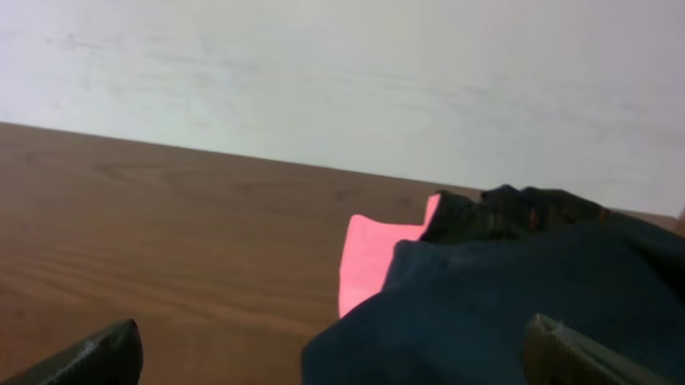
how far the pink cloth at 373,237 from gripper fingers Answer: I'd put it at 36.4 cm.
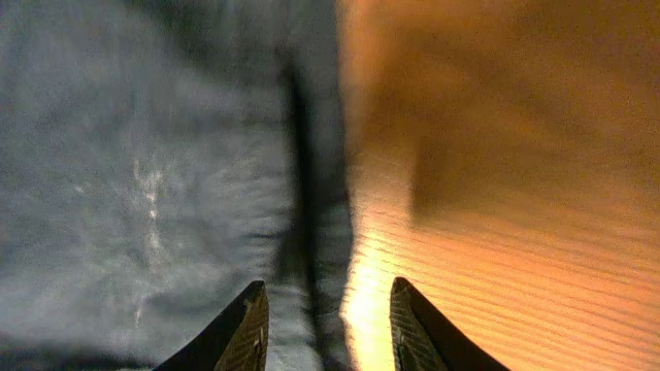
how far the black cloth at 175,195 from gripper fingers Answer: I'd put it at 7.2 cm.
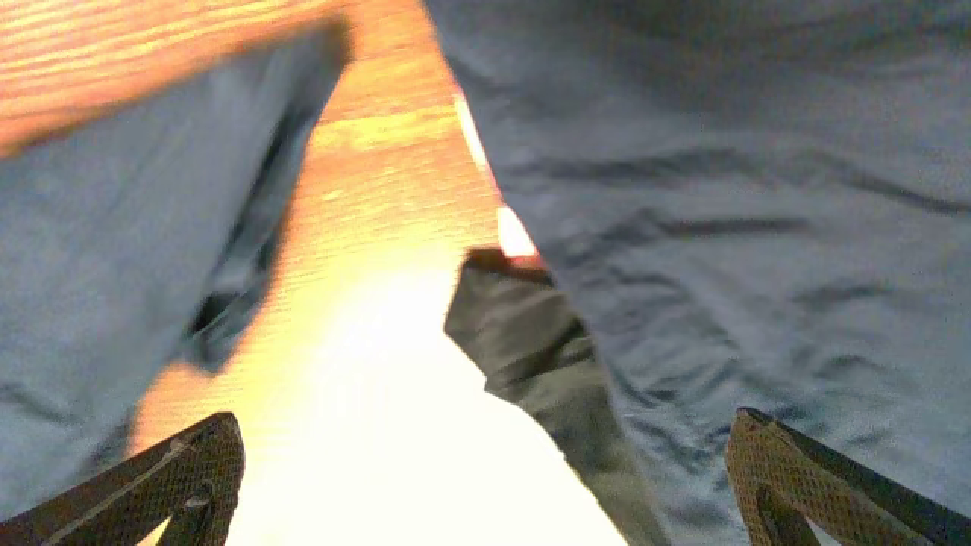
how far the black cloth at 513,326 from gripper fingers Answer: I'd put it at 15.5 cm.
